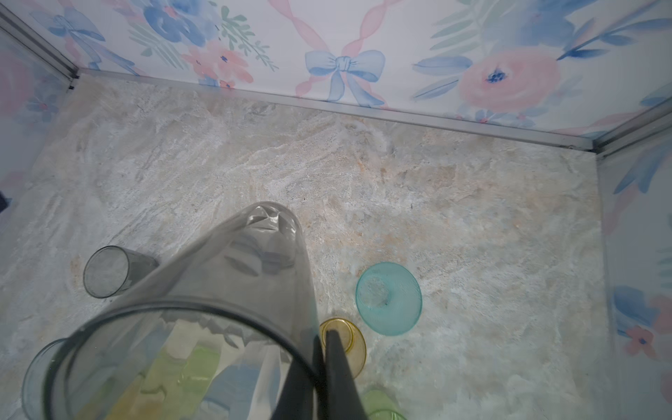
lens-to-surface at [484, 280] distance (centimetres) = 40
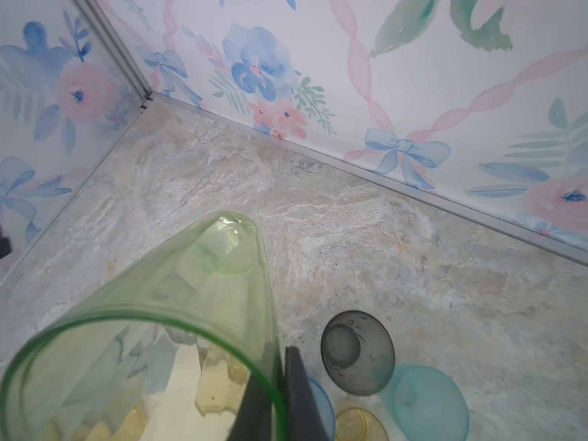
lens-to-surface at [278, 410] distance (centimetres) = 7
